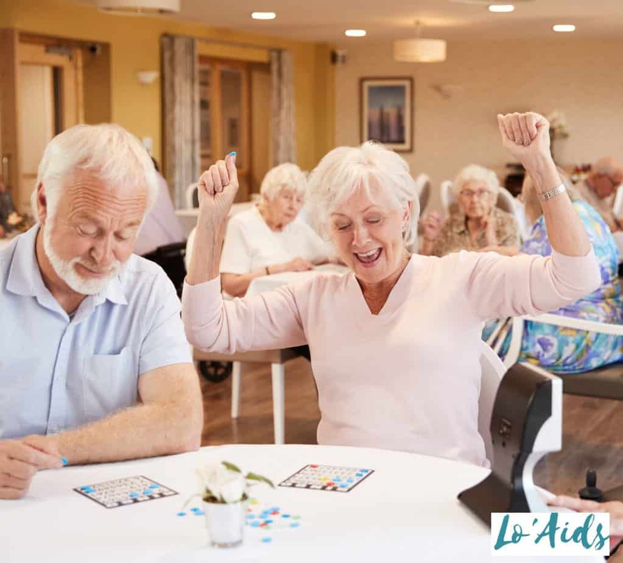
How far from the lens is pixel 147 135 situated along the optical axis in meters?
11.0

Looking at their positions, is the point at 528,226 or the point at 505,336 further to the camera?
the point at 528,226

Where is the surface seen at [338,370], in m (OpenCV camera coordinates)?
(0.06, 0.20, 2.27)

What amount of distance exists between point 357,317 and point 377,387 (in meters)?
0.17

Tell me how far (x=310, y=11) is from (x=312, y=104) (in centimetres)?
440

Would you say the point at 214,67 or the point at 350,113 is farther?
the point at 350,113

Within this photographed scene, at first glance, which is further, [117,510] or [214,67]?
[214,67]

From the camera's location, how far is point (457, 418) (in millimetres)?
2201

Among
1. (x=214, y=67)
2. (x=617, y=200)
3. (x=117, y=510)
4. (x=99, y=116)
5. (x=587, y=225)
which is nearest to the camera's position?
(x=117, y=510)

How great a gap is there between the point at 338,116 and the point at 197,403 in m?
13.2

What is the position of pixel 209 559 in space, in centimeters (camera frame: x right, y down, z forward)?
(-14, 39, 143)

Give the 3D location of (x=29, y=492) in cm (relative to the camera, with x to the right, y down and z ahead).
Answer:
(-48, 36, 172)

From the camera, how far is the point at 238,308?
2371mm

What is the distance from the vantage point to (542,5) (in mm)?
9766

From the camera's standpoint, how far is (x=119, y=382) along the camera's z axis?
6.83 feet

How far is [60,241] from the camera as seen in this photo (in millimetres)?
2023

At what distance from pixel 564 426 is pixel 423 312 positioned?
112 inches

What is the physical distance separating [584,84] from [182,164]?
5.92 meters

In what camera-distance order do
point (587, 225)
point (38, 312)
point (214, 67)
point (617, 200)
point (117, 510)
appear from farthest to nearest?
1. point (214, 67)
2. point (617, 200)
3. point (587, 225)
4. point (38, 312)
5. point (117, 510)

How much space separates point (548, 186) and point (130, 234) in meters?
0.87

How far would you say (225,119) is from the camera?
1279 cm

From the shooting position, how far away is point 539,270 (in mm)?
2143

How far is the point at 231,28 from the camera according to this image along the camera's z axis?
12.4 metres
